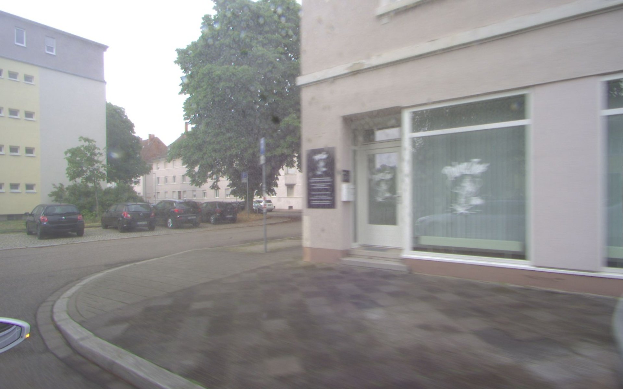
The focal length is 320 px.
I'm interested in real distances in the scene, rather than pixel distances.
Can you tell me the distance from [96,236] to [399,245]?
13757 mm

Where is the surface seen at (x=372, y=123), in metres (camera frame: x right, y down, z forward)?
(1.35, -1.65, 7.10)

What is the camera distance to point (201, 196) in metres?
58.3

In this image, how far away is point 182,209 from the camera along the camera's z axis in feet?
58.9

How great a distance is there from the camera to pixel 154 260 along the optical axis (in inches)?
302

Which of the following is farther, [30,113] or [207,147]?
[30,113]

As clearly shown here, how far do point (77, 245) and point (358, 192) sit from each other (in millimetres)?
9922

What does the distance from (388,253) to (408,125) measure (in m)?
2.38

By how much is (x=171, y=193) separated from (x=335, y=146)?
214ft

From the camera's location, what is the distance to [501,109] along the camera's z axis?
532 cm

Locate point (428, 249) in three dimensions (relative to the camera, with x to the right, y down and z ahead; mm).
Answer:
(2118, 852, 5776)

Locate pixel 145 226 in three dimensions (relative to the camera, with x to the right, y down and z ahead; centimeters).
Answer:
(-972, 144, 1857)

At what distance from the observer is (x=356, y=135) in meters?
7.28

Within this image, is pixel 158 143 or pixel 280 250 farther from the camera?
pixel 158 143

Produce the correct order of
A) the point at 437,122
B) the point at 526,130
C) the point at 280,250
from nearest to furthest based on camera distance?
1. the point at 526,130
2. the point at 437,122
3. the point at 280,250

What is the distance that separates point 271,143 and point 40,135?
19.7 meters

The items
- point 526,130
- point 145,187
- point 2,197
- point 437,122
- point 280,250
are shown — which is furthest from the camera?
point 145,187

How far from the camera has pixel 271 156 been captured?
2266cm

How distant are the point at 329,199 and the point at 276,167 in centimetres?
2035

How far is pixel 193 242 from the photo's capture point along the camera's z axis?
441 inches

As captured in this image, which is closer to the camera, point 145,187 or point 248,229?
point 248,229

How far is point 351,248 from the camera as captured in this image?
22.2 ft

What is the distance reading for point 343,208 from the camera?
664cm
